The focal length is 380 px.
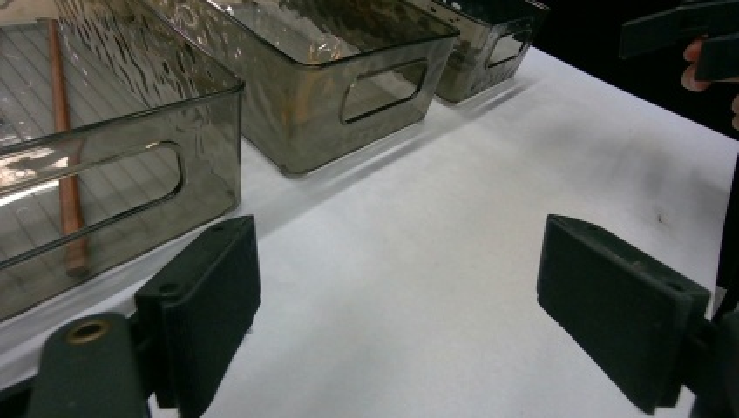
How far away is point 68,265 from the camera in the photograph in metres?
0.151

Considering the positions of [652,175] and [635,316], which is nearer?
[635,316]

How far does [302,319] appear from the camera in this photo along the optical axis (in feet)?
0.579

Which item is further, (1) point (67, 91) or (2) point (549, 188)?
(2) point (549, 188)

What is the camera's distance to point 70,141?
121 mm

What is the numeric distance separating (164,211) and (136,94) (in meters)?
0.132

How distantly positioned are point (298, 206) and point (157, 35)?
118mm

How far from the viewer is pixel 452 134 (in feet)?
1.061

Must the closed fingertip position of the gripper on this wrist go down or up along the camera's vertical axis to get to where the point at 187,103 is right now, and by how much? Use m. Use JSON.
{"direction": "up", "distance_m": 0.048}

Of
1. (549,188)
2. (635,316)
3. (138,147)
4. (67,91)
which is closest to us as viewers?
(635,316)

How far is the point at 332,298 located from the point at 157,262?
0.278 ft

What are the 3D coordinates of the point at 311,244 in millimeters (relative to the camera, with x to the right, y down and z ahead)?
(-32, 19, 208)

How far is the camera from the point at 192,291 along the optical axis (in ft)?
0.217

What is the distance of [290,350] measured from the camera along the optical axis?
165 mm

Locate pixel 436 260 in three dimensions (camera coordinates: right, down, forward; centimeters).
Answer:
(3.9, 3.0, 22.1)

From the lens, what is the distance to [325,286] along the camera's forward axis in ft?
0.629

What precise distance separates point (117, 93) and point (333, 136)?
155 millimetres

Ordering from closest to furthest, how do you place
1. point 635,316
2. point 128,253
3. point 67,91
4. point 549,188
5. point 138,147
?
point 635,316 < point 138,147 < point 128,253 < point 67,91 < point 549,188

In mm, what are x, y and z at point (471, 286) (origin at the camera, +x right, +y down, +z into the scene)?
(58, 44, 213)

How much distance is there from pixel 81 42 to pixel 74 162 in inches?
9.03

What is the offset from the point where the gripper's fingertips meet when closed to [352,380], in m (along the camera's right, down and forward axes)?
(-0.017, 0.066, 0.049)

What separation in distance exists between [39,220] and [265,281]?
11.0 cm

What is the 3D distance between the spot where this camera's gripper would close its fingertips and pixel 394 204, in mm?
133

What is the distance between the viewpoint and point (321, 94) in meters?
0.205

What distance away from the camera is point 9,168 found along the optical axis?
0.112 m

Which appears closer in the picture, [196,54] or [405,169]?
[196,54]

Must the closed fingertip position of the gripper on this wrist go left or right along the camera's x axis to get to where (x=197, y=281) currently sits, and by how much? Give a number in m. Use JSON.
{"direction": "left", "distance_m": 0.041}
